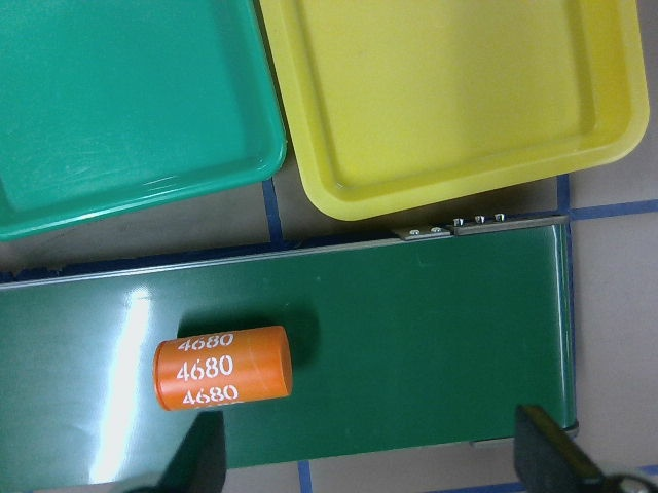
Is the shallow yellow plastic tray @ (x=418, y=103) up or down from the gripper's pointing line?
up
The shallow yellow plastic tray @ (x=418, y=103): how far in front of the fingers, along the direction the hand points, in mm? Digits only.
232
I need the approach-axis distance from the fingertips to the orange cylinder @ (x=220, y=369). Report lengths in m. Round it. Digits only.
0.14
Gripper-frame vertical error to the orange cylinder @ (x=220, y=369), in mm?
down 35
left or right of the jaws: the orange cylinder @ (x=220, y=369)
left
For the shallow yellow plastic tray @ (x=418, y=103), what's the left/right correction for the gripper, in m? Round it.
right 0.06
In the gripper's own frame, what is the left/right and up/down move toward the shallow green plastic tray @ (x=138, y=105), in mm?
left 162, up 143
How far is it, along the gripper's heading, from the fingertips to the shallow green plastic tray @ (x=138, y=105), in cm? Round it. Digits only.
23
